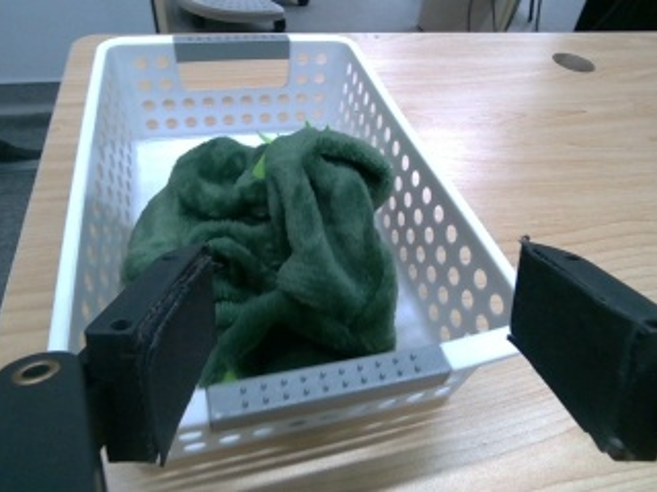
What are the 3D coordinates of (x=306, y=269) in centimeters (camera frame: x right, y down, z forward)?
(-0.8, 0.9, 17.3)

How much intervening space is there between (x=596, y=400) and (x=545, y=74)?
1.675 ft

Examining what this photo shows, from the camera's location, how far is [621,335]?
0.228 feet

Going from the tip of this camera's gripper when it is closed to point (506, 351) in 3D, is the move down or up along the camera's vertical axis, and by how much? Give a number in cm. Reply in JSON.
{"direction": "down", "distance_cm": 3.0}

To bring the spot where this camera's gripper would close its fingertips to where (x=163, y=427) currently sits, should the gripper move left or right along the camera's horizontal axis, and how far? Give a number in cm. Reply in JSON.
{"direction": "left", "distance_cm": 3.4}

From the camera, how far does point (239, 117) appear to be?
340 millimetres

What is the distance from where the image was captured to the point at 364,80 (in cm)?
29.7

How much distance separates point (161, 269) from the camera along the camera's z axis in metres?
0.085

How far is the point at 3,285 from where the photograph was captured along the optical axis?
0.921 metres

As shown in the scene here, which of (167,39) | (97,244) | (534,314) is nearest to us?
(534,314)

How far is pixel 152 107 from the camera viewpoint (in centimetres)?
31.7

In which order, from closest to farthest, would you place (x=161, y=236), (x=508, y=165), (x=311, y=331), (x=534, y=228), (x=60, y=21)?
1. (x=311, y=331)
2. (x=161, y=236)
3. (x=534, y=228)
4. (x=508, y=165)
5. (x=60, y=21)

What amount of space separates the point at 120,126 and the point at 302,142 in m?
0.152

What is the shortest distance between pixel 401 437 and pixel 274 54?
10.29 inches

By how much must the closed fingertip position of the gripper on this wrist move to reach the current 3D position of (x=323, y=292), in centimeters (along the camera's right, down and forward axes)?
(-0.9, 1.0, 5.6)

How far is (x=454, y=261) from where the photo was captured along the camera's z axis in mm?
215

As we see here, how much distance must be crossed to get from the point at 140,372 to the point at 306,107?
0.311m

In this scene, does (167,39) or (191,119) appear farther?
(191,119)

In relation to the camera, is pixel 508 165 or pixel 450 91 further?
pixel 450 91

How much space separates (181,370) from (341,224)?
0.376 ft

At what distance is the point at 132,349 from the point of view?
0.210 feet

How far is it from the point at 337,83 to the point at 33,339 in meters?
0.259

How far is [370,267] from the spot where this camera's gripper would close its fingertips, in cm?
6.7

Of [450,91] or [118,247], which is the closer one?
[118,247]

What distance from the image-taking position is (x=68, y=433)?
5.1 centimetres

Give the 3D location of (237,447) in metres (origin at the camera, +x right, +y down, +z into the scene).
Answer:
(-0.041, 0.090, 0.197)

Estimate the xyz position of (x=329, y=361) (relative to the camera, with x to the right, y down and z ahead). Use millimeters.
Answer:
(0, 47, 181)
